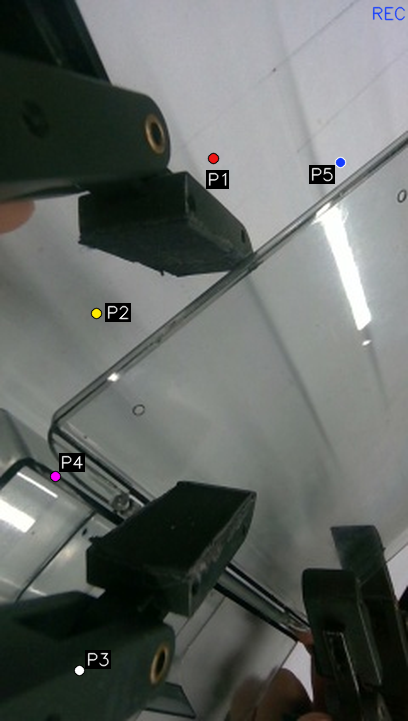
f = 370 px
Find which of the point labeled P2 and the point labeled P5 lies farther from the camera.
The point labeled P5.
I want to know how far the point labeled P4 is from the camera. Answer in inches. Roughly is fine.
3 in.
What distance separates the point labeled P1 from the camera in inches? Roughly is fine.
5 in.
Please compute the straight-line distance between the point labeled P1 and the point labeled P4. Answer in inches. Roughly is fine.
5 in.
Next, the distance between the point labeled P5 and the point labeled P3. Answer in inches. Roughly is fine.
8 in.
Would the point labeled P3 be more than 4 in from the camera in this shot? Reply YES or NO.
NO.
